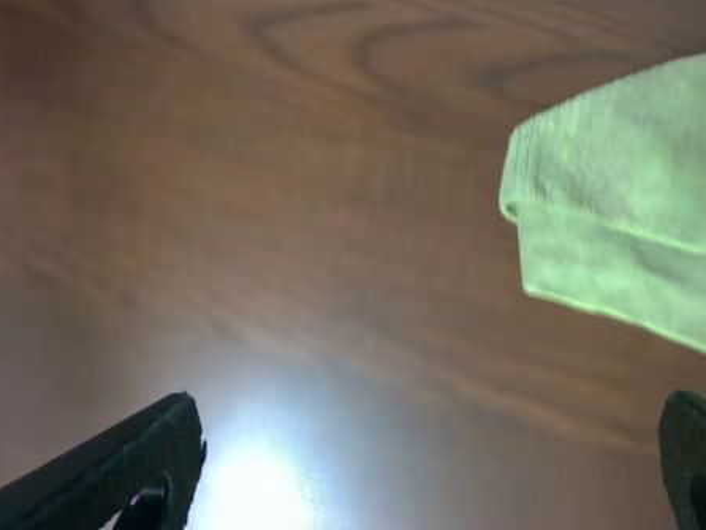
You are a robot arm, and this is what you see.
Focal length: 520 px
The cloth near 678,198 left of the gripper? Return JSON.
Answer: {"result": false}
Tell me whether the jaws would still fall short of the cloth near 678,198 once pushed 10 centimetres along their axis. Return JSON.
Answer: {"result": true}
